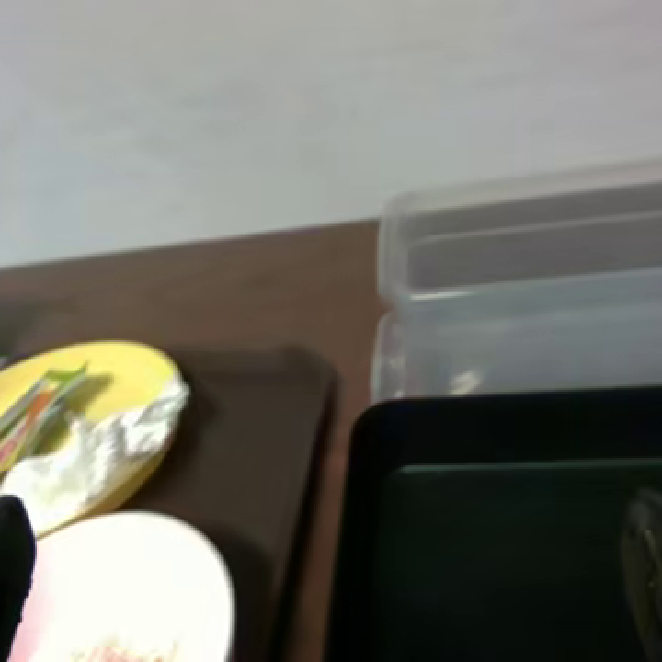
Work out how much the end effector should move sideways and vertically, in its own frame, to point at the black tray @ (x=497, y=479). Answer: To center the black tray @ (x=497, y=479) on the tool axis, the gripper moves 3.6 inches right and 4.9 inches down.
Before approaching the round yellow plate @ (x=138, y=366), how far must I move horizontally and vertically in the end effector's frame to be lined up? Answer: The gripper should go 4.9 inches left and 5.0 inches down.
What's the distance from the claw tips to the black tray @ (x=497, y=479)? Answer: Around 9.2 inches, I'd say.
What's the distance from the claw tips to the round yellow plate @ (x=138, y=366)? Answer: Around 13.6 inches, I'd say.
